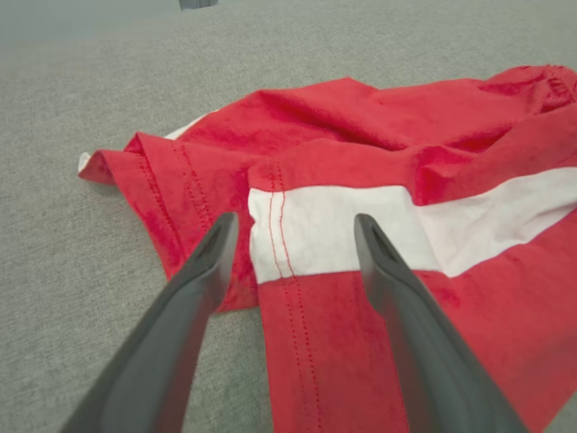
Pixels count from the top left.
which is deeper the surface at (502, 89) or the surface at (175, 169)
The surface at (502, 89).
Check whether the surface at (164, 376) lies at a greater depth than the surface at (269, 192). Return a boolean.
False
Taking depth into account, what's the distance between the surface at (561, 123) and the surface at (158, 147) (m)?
About 0.182 m.
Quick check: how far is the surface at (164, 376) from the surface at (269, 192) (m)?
About 0.089 m.
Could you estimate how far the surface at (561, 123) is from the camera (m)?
About 0.125 m.
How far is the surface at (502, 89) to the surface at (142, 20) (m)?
About 0.313 m.
